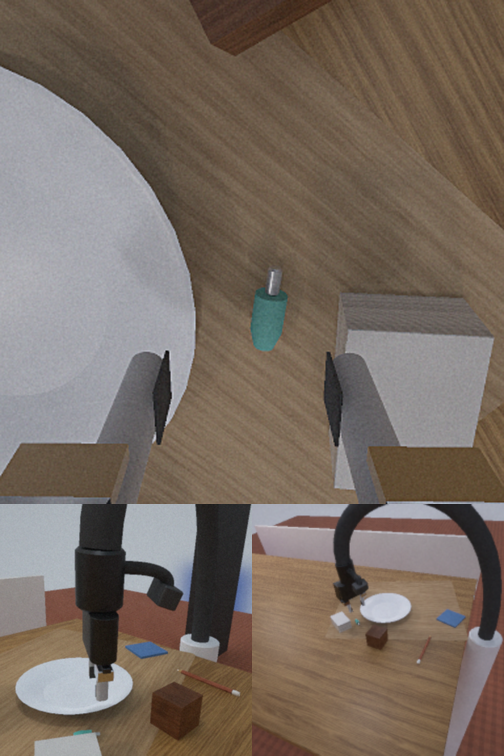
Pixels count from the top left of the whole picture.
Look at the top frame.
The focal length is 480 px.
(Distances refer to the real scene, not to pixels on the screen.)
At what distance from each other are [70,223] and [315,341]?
10.8 centimetres

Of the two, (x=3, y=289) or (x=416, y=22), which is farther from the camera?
(x=3, y=289)

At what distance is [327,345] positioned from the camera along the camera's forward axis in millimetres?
194

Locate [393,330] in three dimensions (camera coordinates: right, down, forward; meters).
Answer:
(0.046, 0.025, 0.158)

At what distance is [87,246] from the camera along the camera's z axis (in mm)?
185

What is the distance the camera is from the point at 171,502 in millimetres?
229

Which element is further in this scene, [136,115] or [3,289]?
[3,289]

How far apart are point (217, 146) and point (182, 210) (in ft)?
0.092

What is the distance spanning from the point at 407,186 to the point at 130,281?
10.8 cm

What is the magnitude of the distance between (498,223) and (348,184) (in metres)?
0.055

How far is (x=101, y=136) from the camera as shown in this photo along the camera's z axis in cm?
15.3

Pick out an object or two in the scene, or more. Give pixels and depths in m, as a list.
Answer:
- block (416,367): 0.160 m
- plug (268,311): 0.178 m
- plate (21,270): 0.191 m

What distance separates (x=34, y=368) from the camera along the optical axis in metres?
0.206

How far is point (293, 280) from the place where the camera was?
0.186 m

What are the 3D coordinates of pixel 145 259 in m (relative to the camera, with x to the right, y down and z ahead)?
(-0.039, 0.003, 0.173)

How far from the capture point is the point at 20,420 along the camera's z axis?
0.211 m

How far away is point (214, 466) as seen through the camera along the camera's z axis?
0.721ft
